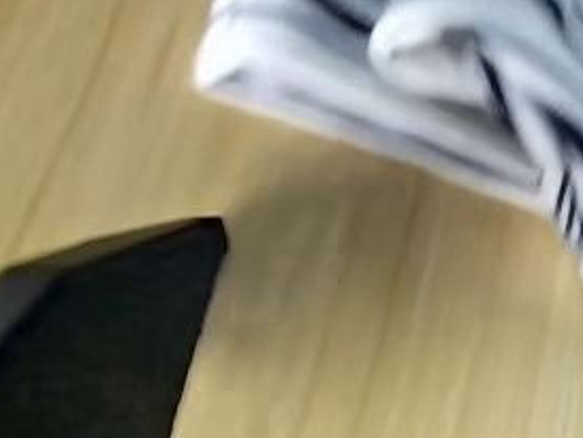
Distance between the spot at (434, 146) and the spot at (581, 340) please
Answer in centimetres. A rough figure will do. Return JSON.
Answer:
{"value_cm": 5}
The spot at (135, 69) or the spot at (174, 251), which one's closer? Return JSON.
Answer:
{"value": "spot at (174, 251)"}
If you measured straight from the spot at (468, 248) to the spot at (174, 251) with a ruler, what would you get (centimetres)? A rough figure will do. Return JSON.
Answer:
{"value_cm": 6}
Estimate the true distance between the spot at (359, 310) and the spot at (135, 69). Answer in centimetres. A rough figure will do. Return JSON.
Answer:
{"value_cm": 6}
What is the depth value of the spot at (434, 146) (centimetres)? A rough figure will do. Return JSON.
Answer:
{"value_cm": 12}
How much distance separates the camera from the spot at (359, 310) (centimetres)? A rough figure will do. Return JSON.
Answer:
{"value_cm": 12}
what is distance of the spot at (581, 340) to the camera
Answer in centimetres. A rough figure will do. Return JSON.
Answer:
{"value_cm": 12}
What depth does the camera see the spot at (468, 248) at (centimetres)? A rough figure will do. Return JSON.
Answer:
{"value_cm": 12}
